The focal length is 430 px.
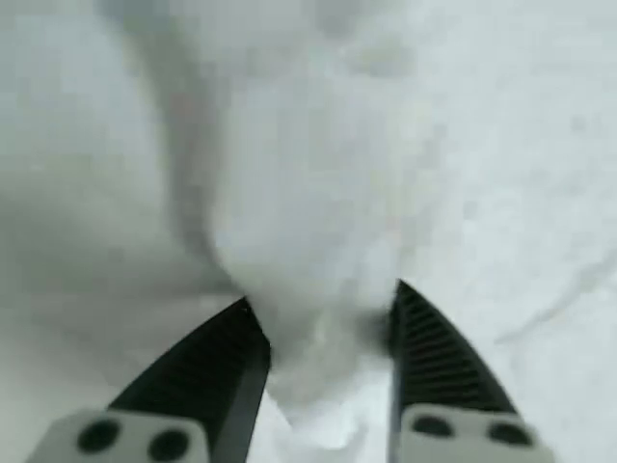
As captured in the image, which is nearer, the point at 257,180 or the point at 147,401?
the point at 147,401

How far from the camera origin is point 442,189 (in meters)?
0.119

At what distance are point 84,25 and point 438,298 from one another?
4.64 inches

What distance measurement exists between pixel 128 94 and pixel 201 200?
32mm

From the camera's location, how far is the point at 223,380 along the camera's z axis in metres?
0.092

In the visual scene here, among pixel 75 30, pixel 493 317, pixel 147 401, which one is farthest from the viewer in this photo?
pixel 493 317

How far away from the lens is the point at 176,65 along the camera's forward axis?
109 millimetres

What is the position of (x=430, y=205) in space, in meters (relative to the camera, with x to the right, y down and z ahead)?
(0.031, -0.007, 0.121)

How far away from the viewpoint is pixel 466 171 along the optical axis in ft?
0.386

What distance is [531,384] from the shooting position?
136 mm

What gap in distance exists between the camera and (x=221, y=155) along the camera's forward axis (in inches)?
4.41

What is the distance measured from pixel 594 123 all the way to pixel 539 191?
2.2 centimetres

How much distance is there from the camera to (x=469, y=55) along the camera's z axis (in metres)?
0.109

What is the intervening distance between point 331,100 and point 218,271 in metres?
0.056

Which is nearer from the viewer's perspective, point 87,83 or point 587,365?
point 87,83

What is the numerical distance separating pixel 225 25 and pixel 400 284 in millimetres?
81

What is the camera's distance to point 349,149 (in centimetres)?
11.4

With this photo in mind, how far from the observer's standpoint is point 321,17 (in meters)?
0.106

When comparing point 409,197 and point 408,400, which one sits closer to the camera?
point 408,400

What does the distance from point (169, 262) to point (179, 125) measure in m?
0.038

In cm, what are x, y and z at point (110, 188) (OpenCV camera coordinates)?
(-5.6, -1.2, 11.7)

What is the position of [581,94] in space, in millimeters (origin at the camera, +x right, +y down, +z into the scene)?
(68, -36, 113)

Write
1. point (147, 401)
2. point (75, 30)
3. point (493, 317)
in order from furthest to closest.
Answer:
point (493, 317) > point (75, 30) > point (147, 401)
